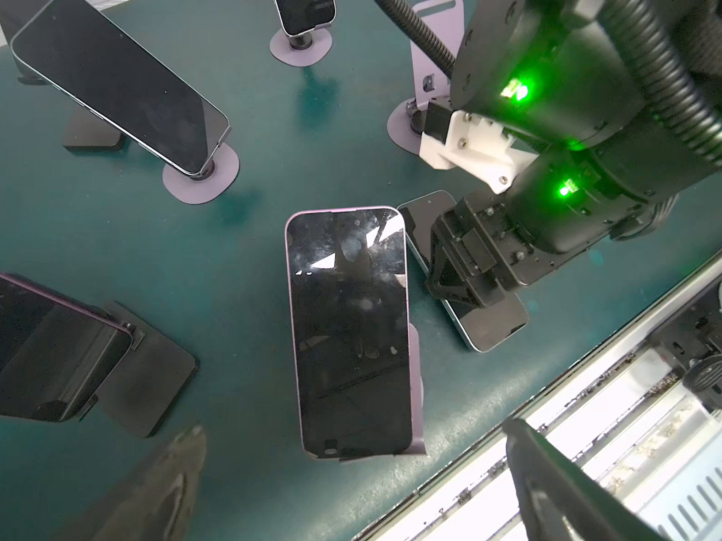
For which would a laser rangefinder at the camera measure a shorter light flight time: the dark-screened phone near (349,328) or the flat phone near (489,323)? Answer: the dark-screened phone
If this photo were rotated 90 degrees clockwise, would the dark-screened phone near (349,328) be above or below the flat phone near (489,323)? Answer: above
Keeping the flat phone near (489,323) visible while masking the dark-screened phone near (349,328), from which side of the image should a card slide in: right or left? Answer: left
